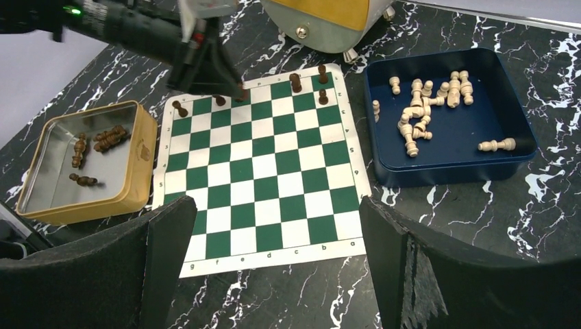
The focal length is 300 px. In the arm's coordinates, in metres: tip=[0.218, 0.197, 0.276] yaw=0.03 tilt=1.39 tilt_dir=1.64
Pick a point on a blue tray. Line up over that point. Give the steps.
Blue tray: pixel (460, 126)
Spot straight below the gripper: (325, 280)
Error right in the picture ≈ 0.213 m
Error up in the picture ≈ 0.201 m
Picture right, in the arm's axes = (cos(yaw), sin(yaw)) = (cos(0.03), sin(0.03)) = (1.000, 0.030)
Picture up, in the arm's axes = (-sin(yaw), cos(yaw)) = (-0.030, 1.000)
Move = error right × picture right + error up × picture up = 0.213 × (1.000, 0.030) + 0.201 × (-0.030, 1.000) = (0.207, 0.207) m
Goal = tip + move = (0.218, 0.197) + (0.207, 0.207) = (0.425, 0.404) m
Distance to move = √(0.207² + 0.207²) = 0.293 m
Lined up already (within 0.02 m)? 0.293 ≥ 0.02, so no
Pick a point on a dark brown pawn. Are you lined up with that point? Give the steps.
Dark brown pawn: pixel (323, 79)
Spot straight below the gripper: (325, 280)
Error right in the picture ≈ 0.023 m
Error up in the picture ≈ 0.321 m
Picture right, in the arm's axes = (cos(yaw), sin(yaw)) = (cos(0.03), sin(0.03)) = (1.000, 0.030)
Picture up, in the arm's axes = (-sin(yaw), cos(yaw)) = (-0.030, 1.000)
Move = error right × picture right + error up × picture up = 0.023 × (1.000, 0.030) + 0.321 × (-0.030, 1.000) = (0.013, 0.322) m
Goal = tip + move = (0.218, 0.197) + (0.013, 0.322) = (0.231, 0.519) m
Distance to move = √(0.013² + 0.322²) = 0.322 m
Lined up (within 0.02 m)? 0.322 ≥ 0.02, so no
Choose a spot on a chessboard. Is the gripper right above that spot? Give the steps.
Chessboard: pixel (261, 157)
Spot straight below the gripper: (325, 280)
Error right in the picture ≈ -0.086 m
Error up in the picture ≈ 0.187 m
Picture right, in the arm's axes = (cos(yaw), sin(yaw)) = (cos(0.03), sin(0.03)) = (1.000, 0.030)
Picture up, in the arm's axes = (-sin(yaw), cos(yaw)) = (-0.030, 1.000)
Move = error right × picture right + error up × picture up = -0.086 × (1.000, 0.030) + 0.187 × (-0.030, 1.000) = (-0.092, 0.184) m
Goal = tip + move = (0.218, 0.197) + (-0.092, 0.184) = (0.126, 0.381) m
Distance to move = √((-0.092)² + 0.184²) = 0.206 m
Lined up (within 0.02 m)? 0.206 ≥ 0.02, so no
